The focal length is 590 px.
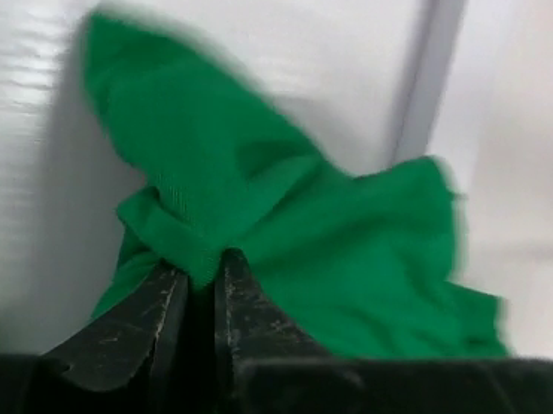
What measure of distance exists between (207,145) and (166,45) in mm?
47

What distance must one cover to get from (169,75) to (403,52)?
141 millimetres

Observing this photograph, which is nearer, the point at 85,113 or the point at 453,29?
the point at 85,113

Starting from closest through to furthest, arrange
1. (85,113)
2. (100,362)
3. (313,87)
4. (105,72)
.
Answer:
(100,362)
(105,72)
(85,113)
(313,87)

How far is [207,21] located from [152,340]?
0.160 m

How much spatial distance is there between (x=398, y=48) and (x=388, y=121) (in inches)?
1.36

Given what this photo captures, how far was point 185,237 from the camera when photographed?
13.1 cm

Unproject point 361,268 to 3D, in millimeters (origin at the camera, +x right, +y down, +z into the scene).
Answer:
(24, 17, 167)

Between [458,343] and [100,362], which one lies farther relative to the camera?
[458,343]

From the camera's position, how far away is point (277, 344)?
8.4 centimetres

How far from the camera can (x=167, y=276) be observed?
0.384ft

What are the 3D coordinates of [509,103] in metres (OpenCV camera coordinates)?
(0.121, -0.054, 0.313)

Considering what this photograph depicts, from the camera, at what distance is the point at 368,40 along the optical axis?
0.852 ft

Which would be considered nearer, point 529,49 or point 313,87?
point 313,87

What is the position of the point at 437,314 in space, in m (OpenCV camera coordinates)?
(0.051, 0.035, 0.192)

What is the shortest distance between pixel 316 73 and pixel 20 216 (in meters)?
0.131

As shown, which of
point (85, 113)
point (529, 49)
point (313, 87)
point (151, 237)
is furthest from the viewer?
point (529, 49)

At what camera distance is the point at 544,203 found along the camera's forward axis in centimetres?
32.8

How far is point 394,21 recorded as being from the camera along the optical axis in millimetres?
268

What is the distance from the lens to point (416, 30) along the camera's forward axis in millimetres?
272

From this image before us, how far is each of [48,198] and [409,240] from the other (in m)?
0.116

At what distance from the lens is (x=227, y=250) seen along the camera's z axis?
13.9 centimetres

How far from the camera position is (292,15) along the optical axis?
0.238m
